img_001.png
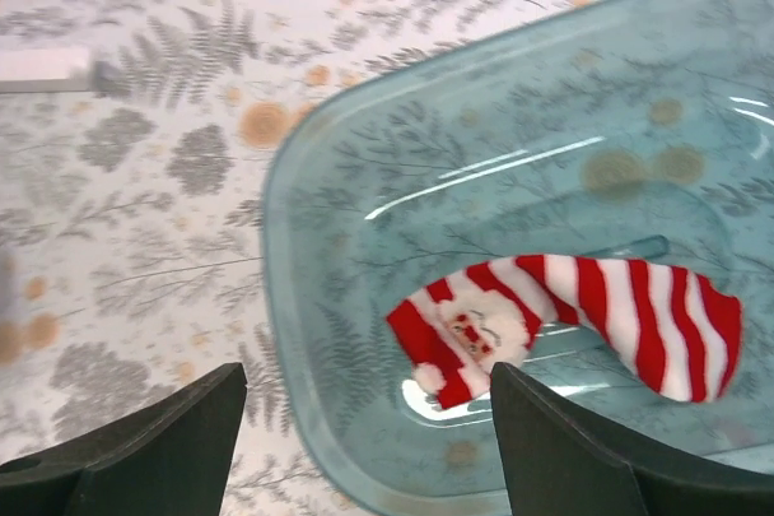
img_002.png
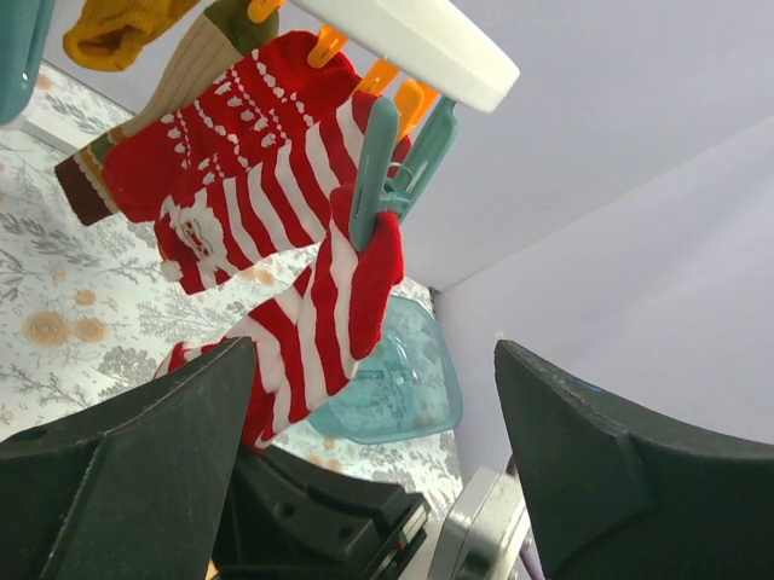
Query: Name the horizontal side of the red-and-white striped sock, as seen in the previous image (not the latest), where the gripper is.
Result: left
